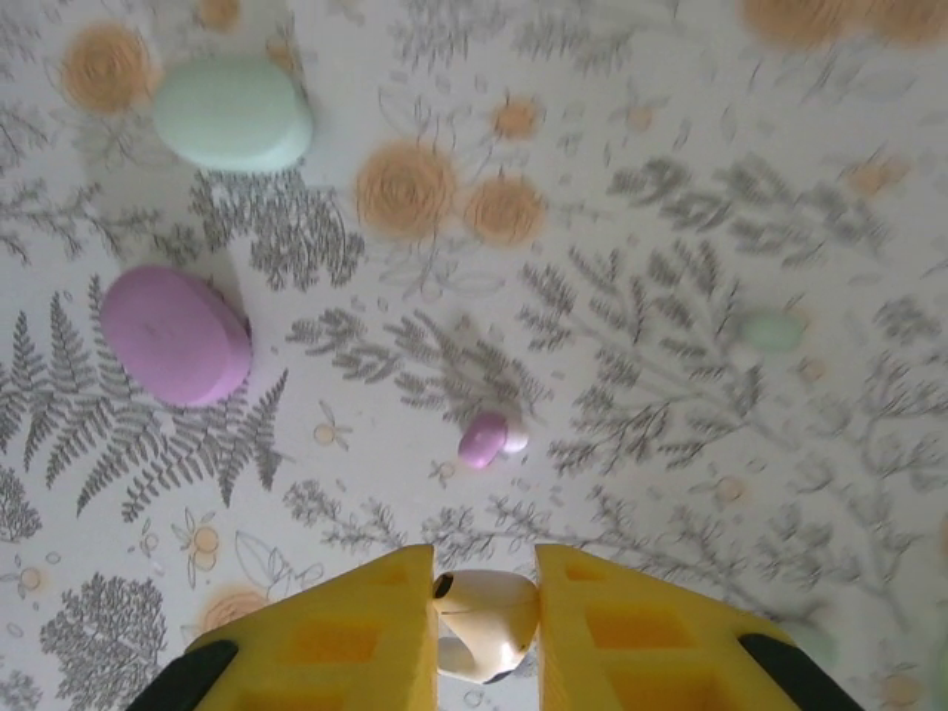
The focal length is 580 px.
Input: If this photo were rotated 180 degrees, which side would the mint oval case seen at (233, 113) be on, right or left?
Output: right
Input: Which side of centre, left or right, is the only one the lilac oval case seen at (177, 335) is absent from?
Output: right
